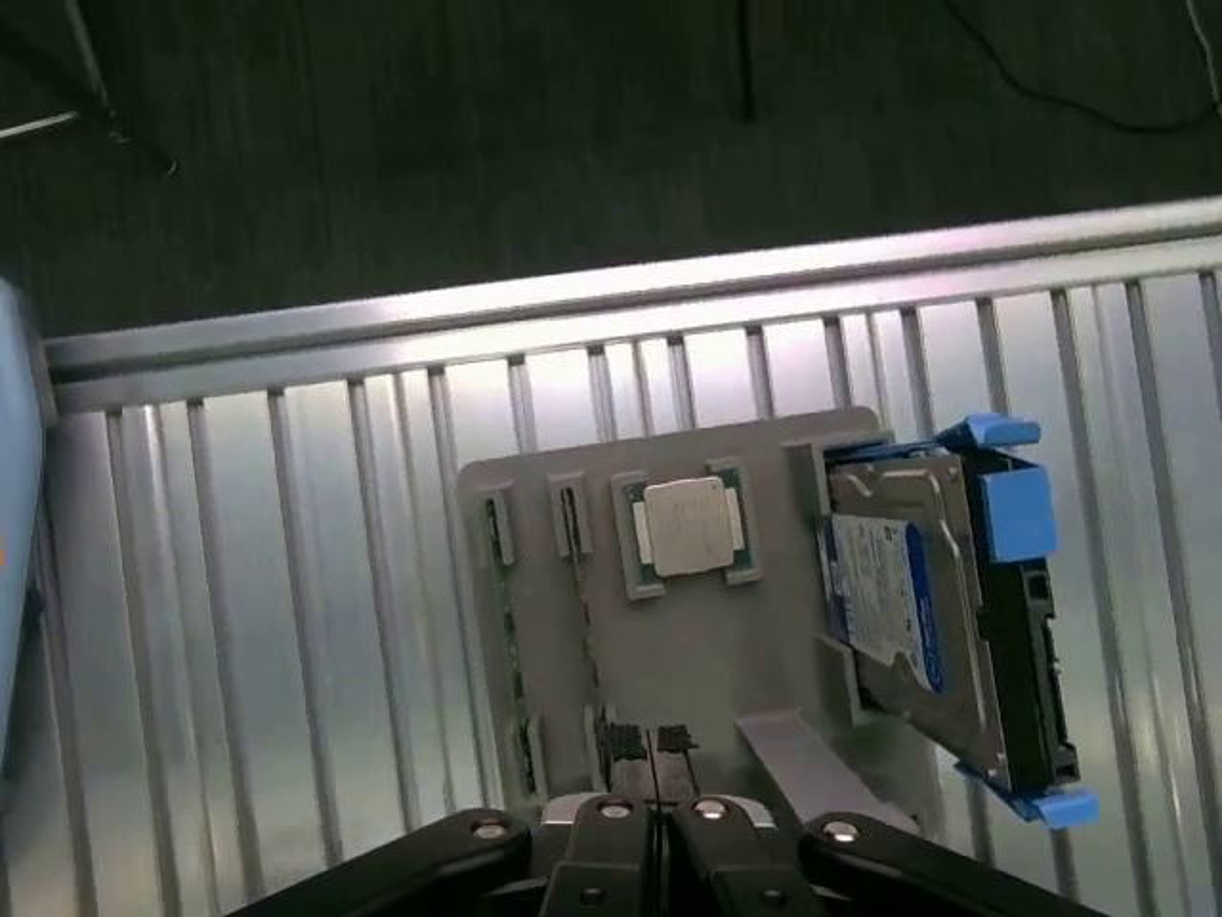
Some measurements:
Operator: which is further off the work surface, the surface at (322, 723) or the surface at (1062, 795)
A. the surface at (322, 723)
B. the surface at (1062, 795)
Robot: B. the surface at (1062, 795)
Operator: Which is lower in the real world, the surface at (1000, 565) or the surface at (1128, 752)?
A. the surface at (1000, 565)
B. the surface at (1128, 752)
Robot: B. the surface at (1128, 752)
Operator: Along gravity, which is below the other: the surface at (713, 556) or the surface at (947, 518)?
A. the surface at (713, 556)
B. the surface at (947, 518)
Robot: A. the surface at (713, 556)
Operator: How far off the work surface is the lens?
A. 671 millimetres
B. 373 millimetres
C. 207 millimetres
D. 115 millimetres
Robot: B. 373 millimetres
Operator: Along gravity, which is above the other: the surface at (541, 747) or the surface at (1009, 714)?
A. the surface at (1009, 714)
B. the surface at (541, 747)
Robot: A. the surface at (1009, 714)
